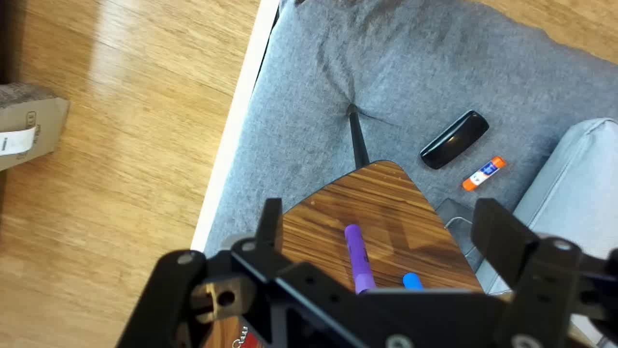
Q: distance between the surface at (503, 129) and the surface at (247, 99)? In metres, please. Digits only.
0.616

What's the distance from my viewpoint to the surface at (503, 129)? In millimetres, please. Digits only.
786

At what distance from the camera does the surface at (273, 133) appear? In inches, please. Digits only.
34.1

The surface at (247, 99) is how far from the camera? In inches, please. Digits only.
36.4

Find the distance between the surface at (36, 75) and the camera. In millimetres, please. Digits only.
1288

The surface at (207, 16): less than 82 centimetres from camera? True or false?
false

